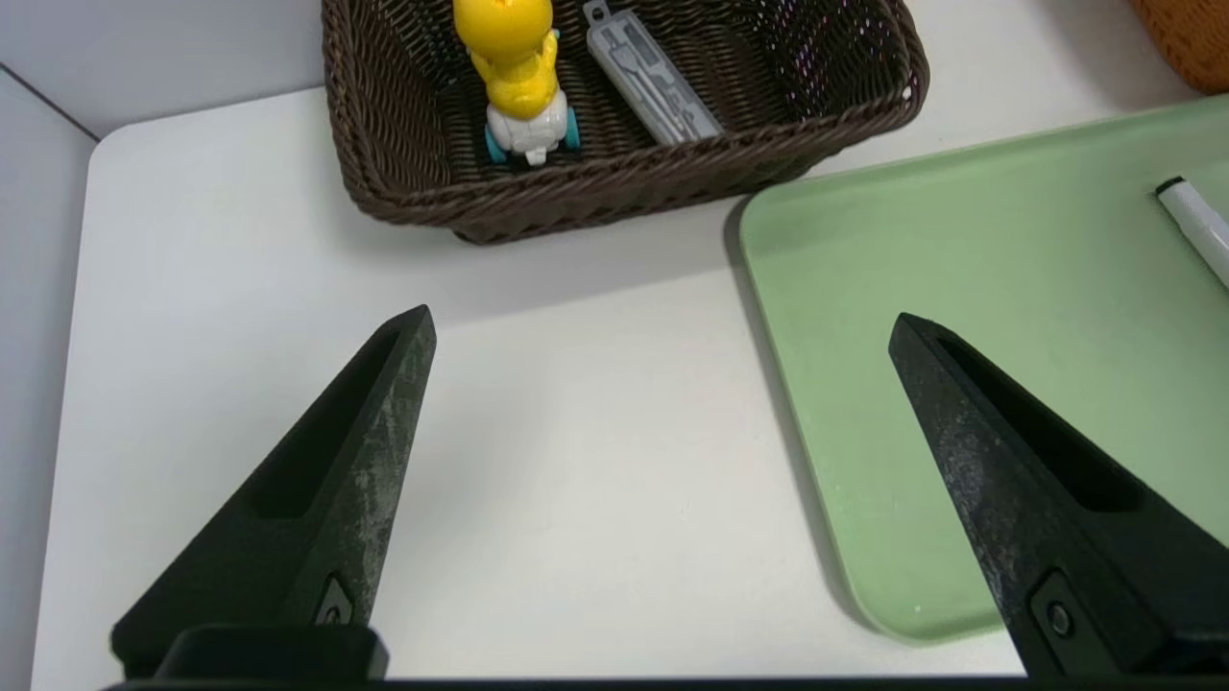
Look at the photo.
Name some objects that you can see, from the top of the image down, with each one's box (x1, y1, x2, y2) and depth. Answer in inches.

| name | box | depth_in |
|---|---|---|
| dark brown wicker basket | [323, 0, 928, 244] | 15.9 |
| yellow toy figure | [453, 0, 580, 166] | 12.6 |
| gray plastic tool | [583, 0, 723, 145] | 15.3 |
| green tray | [741, 98, 1229, 642] | 14.7 |
| white marker | [1156, 177, 1229, 287] | 14.2 |

